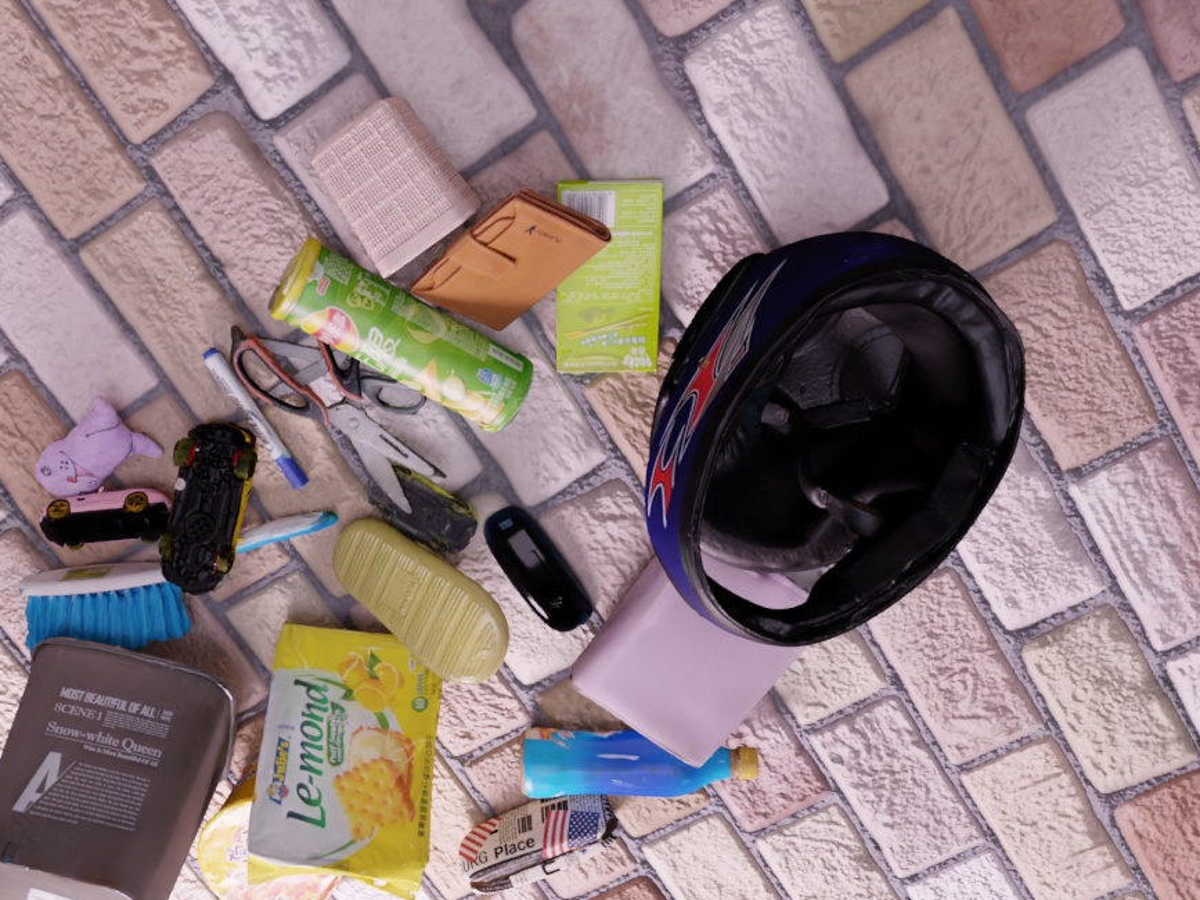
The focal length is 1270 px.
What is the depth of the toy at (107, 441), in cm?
114.0
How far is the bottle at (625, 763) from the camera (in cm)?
118.6
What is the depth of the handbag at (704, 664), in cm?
111.3
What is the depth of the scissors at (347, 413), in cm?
109.4
